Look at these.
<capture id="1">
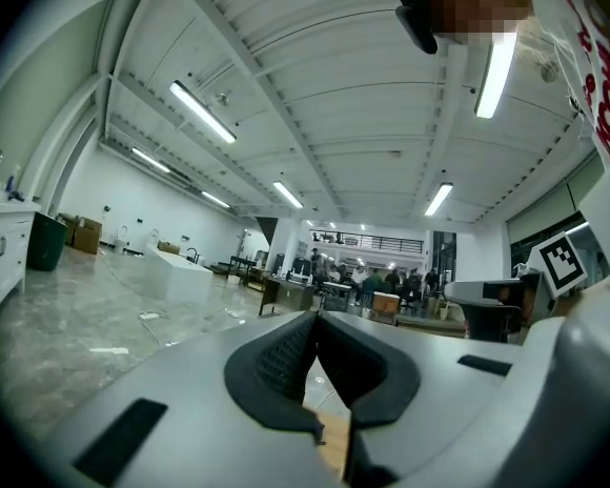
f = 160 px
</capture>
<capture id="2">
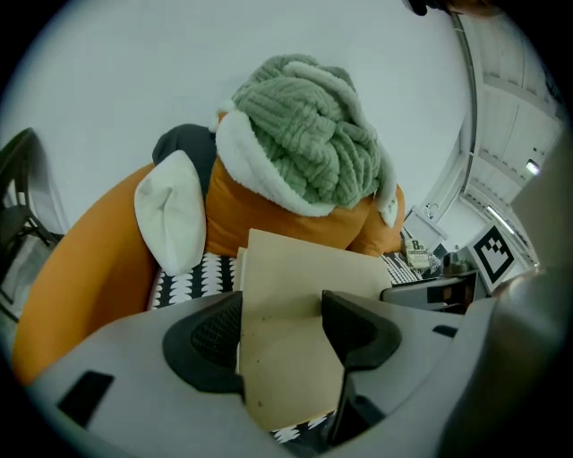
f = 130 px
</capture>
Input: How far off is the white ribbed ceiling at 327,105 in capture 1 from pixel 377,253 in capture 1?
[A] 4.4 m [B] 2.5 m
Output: A
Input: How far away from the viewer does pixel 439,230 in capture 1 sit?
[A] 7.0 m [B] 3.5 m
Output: B
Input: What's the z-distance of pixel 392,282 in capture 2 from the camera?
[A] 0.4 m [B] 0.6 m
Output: B
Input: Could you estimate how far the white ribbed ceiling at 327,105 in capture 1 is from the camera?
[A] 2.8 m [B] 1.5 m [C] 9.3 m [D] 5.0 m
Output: B
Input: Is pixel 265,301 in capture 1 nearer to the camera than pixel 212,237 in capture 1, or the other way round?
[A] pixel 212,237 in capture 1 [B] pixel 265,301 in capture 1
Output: B
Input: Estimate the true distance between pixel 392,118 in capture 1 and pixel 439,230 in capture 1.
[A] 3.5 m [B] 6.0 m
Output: A
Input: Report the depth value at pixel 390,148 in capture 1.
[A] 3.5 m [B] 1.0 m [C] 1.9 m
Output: C
